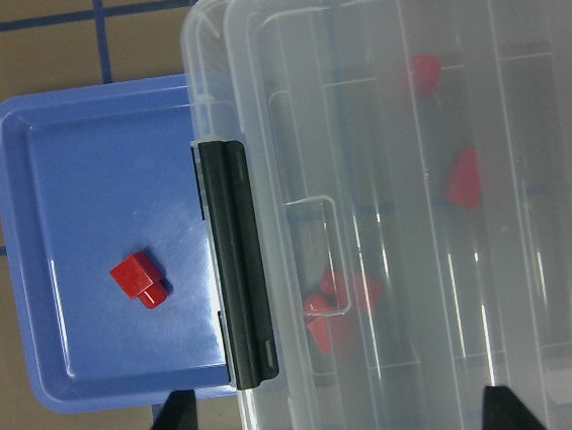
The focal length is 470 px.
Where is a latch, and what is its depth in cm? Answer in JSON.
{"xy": [235, 269], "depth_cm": 32.5}
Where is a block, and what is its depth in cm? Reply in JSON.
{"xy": [138, 278], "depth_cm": 47.7}
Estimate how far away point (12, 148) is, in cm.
48.1
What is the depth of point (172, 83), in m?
0.47
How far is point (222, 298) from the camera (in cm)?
32.9
